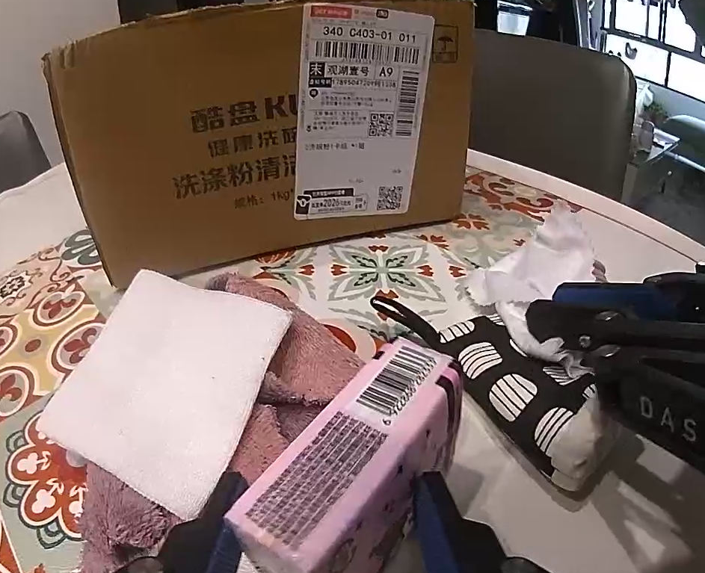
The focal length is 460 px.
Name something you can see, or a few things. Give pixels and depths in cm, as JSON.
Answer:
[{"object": "pink towel", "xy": [291, 352], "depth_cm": 15.8}, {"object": "pink tissue pack", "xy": [348, 465], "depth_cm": 9.5}]

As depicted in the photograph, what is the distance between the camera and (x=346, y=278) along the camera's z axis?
0.255 m

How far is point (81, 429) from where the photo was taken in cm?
13.5

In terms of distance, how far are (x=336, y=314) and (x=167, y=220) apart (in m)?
0.107

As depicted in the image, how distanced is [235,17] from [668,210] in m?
2.833

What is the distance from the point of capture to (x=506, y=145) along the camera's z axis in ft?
1.603

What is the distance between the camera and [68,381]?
149mm

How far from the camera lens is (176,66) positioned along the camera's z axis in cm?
19.4

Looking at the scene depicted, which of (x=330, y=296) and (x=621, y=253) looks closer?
(x=330, y=296)

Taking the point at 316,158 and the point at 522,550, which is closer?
the point at 522,550

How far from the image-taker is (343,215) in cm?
27.7

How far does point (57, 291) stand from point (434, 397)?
0.264 metres

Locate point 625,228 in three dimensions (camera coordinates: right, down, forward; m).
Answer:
(0.216, -0.054, 0.320)

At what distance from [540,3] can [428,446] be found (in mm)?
4919

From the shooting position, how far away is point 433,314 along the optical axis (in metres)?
0.226

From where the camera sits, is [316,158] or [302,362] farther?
[316,158]

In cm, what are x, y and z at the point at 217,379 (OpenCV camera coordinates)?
(-4.6, 3.1, 14.9)

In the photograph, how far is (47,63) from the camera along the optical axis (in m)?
0.170
